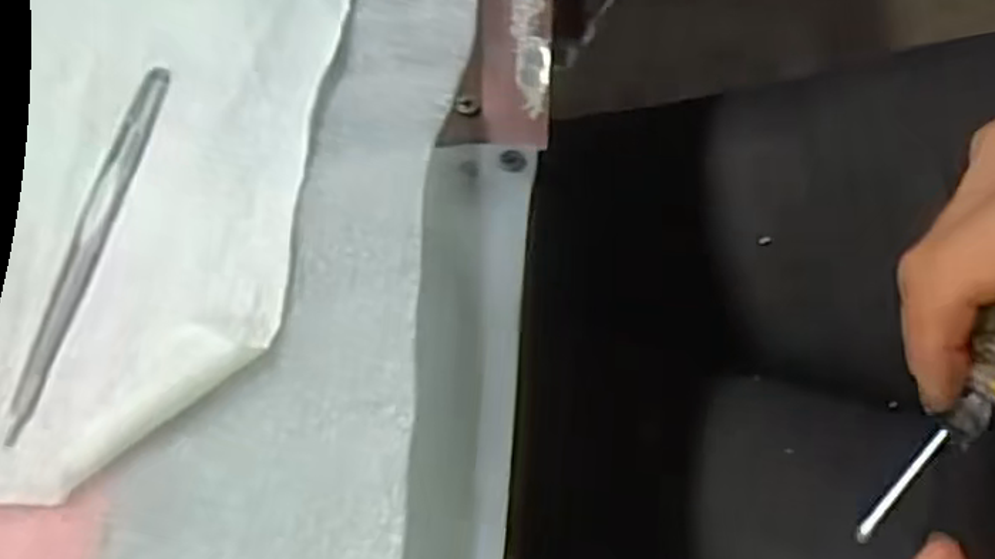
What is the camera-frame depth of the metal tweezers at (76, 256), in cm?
25.0
